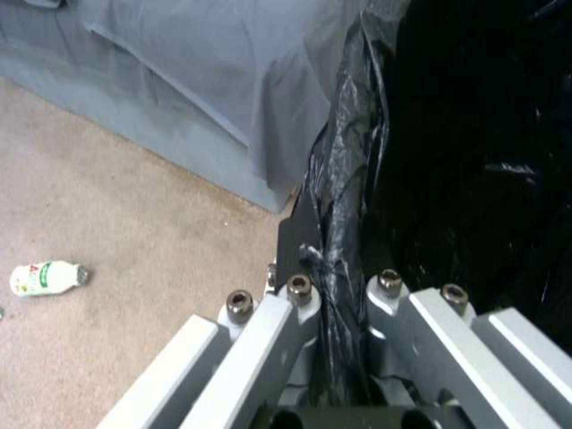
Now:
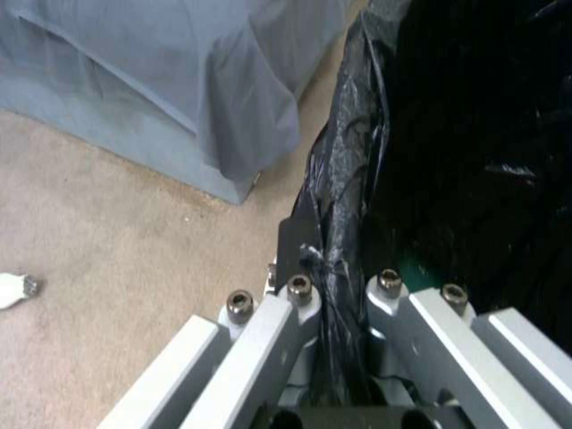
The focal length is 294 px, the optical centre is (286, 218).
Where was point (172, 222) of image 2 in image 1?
[212, 225]
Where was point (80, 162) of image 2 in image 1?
[126, 161]
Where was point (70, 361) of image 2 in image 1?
[117, 349]
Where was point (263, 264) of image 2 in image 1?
hidden
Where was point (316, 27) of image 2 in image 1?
hidden
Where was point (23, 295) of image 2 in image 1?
[76, 282]
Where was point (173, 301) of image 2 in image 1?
[212, 301]
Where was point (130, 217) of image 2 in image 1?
[172, 217]
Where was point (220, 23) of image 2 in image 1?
[277, 45]
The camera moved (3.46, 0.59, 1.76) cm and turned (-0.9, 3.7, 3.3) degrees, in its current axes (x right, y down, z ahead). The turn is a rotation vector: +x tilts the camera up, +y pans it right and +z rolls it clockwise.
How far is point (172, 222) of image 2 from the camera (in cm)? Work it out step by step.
Same point in image 1: (212, 225)
Lens distortion: small
With the camera's turn undone = (212, 225) rotated by (0.9, -3.7, -3.3) degrees = (192, 225)
Disparity in x = 192 - 172 = 20 px
Pixels from centre = 192 - 286 = -94 px
Depth = (focal length × move right - pixels from centre × move ahead) / disparity = (294 × 3.46 - (-94) × 1.76) / 20 = (1017.24 - (-165.44)) / 20 = 1182.68 / 20 = 59.1 cm
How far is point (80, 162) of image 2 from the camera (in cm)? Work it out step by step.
Same point in image 1: (126, 161)
Lens distortion: small, but non-square pixels can throw off triangulation
Depth ≈ 71.0 cm
